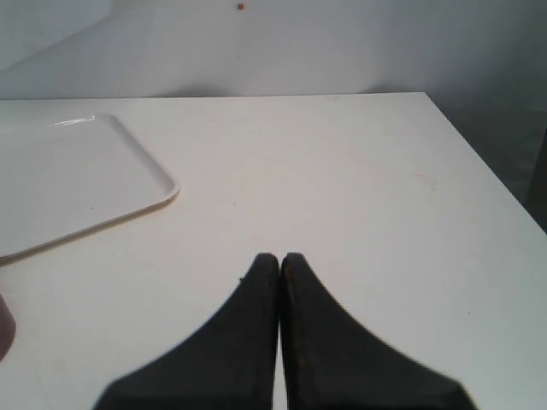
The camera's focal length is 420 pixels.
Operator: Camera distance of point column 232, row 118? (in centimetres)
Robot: around 62.8 centimetres
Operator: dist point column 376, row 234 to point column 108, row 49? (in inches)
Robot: around 19.4 inches
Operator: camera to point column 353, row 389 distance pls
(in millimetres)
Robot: around 54 millimetres
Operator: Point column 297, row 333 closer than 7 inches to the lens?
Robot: yep
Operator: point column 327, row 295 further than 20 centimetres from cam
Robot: nope
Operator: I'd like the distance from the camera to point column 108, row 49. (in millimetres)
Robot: around 643 millimetres
